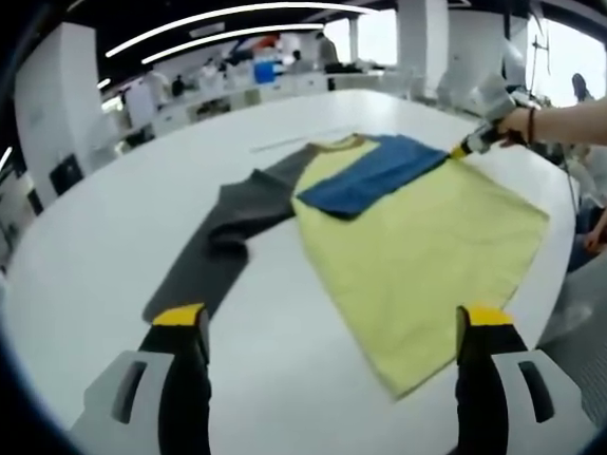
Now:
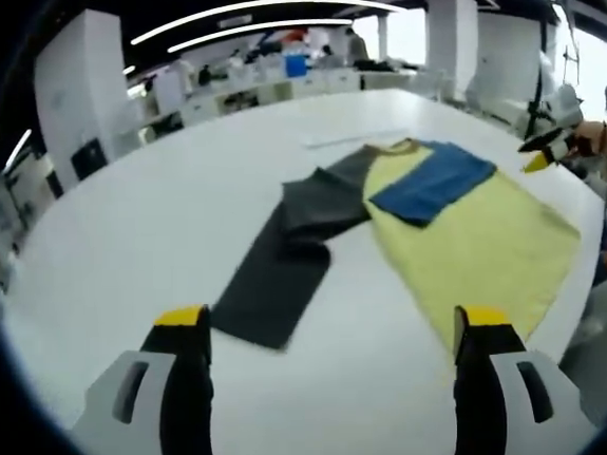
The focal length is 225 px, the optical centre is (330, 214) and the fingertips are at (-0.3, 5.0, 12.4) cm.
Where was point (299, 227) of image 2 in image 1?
[220, 227]
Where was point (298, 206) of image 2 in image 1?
[226, 207]
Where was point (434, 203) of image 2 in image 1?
[368, 195]
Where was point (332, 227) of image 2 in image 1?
[254, 225]
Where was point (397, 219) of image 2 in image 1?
[322, 213]
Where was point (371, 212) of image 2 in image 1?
[296, 208]
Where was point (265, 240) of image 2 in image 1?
[196, 241]
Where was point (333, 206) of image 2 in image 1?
[260, 205]
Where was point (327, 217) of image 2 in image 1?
[251, 216]
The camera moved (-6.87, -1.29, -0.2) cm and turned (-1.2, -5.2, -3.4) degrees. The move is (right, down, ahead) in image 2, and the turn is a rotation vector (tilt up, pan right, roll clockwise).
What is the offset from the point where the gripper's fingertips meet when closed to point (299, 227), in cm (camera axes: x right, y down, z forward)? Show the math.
In image 1: (220, 227)
Lens distortion: too large to triangulate
Depth by eye ≈ 25.0 cm
Right of the camera = (x − centre x) × depth ÷ focal length = (299 − 330) × 25.0 ÷ 225 = -3.4 cm
Down from the camera = (y − centre y) × depth ÷ focal length = (227 − 214) × 25.0 ÷ 225 = 1.4 cm
Offset = (right, down, depth) − fingertips = (-3.4, 1.4, 25.0) − (-0.3, 5.0, 12.4) = (-3.1, -3.6, 12.6) cm
If I closed now, would that point be between the fingertips? no
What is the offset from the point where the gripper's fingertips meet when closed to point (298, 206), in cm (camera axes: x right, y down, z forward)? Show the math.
In image 1: (226, 207)
Lens distortion: too large to triangulate
Depth by eye ≈ 29.9 cm
Right of the camera = (x − centre x) × depth ÷ focal length = (298 − 330) × 29.9 ÷ 225 = -4.3 cm
Down from the camera = (y − centre y) × depth ÷ focal length = (206 − 214) × 29.9 ÷ 225 = -1.1 cm
Offset = (right, down, depth) − fingertips = (-4.3, -1.1, 29.9) − (-0.3, 5.0, 12.4) = (-4.0, -6.1, 17.5) cm
If I closed now, would that point be between the fingertips? no
